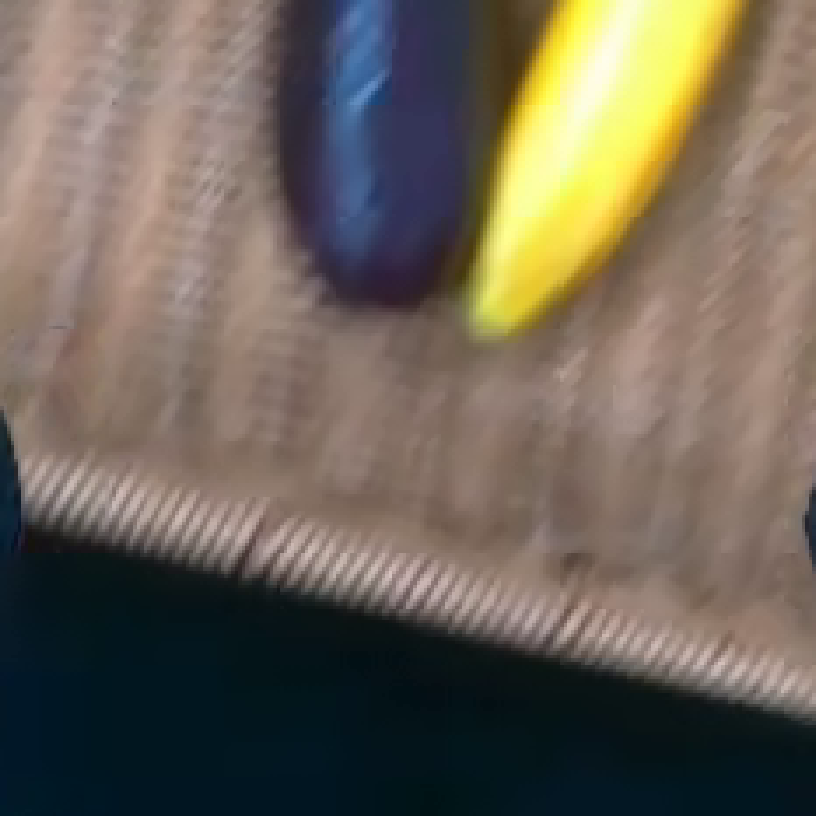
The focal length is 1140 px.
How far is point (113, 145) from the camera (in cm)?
25.3
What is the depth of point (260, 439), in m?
0.253
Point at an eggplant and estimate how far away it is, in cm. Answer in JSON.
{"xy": [386, 120], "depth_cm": 20.9}
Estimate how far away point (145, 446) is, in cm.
25.5
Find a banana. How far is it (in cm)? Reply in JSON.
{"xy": [653, 5], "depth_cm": 21.3}
